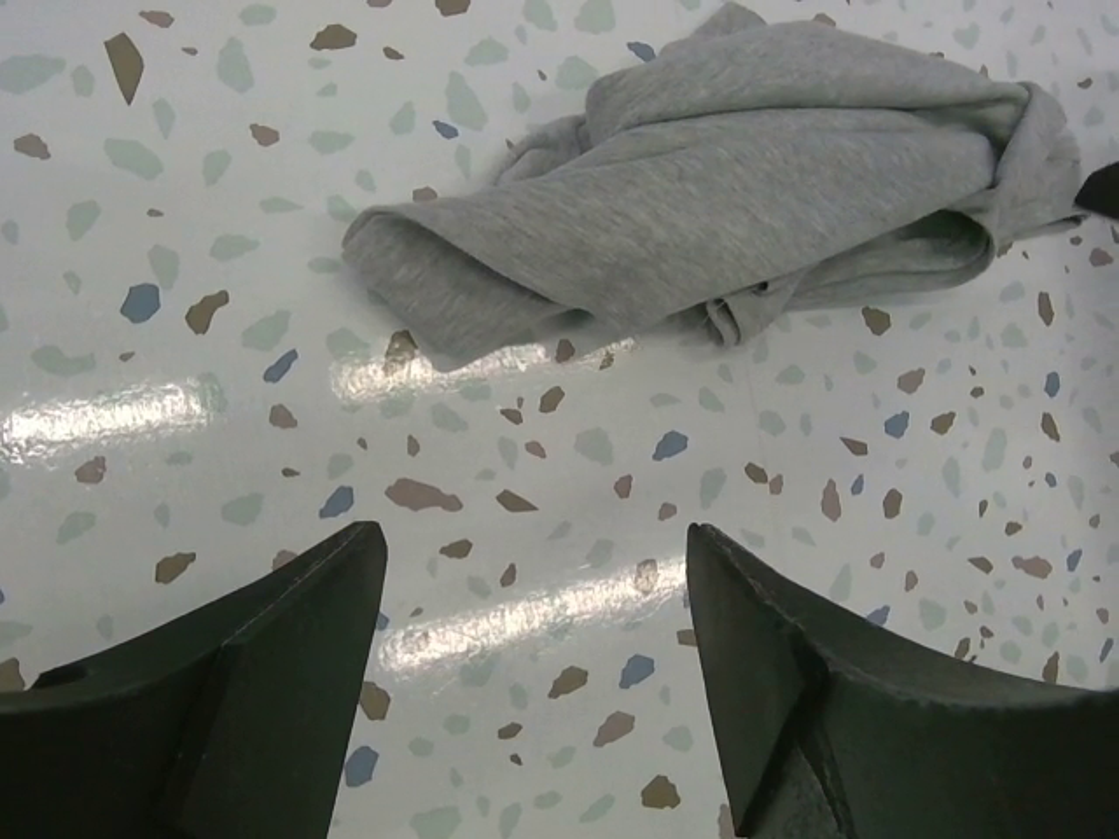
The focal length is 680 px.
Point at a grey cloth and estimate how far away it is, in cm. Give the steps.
Position in the image: (747, 175)
Edge pixels: (669, 46), (746, 338)
Size in pixels = √((746 − 669)² + (338 − 46)²) = 302 px
Physical size ≈ 12.3 cm
Depth = focal length × physical size / size in pixels = 680 × 12.3 / 302 = 27.7 cm
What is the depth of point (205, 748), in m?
0.074
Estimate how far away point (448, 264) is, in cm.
26.2
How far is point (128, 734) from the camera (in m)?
0.061
